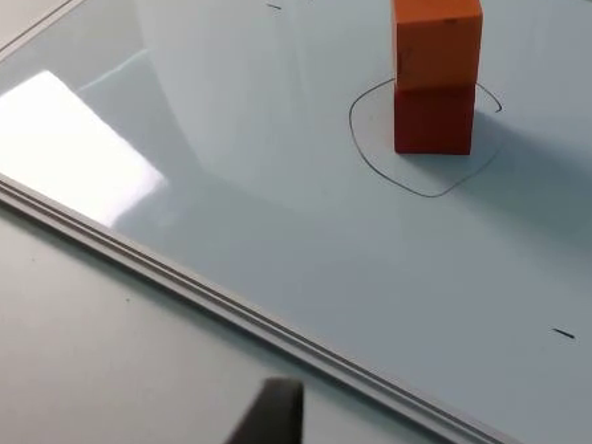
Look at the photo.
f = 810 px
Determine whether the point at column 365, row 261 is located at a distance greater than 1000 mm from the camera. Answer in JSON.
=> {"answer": false}
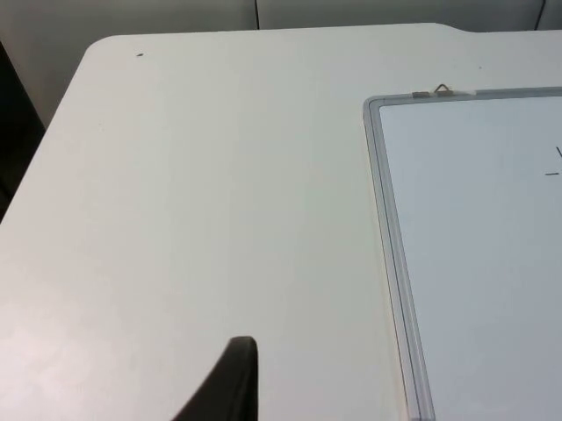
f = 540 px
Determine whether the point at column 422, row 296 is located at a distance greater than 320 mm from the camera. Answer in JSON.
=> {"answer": true}
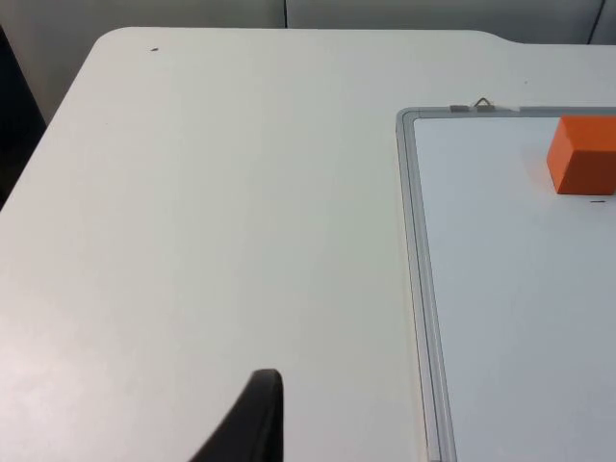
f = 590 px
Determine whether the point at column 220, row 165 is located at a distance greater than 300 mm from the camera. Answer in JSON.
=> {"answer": true}
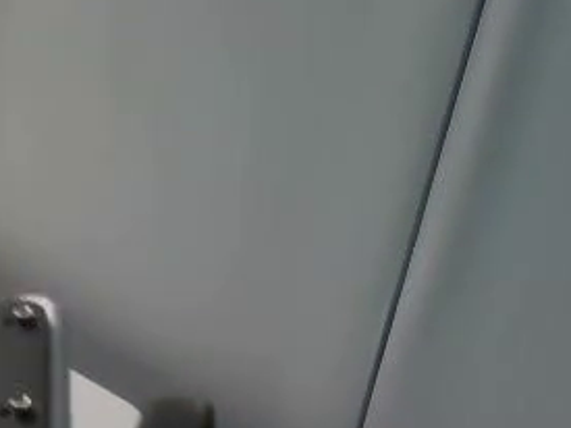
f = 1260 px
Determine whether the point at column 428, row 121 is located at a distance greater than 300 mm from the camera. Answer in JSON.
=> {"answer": true}
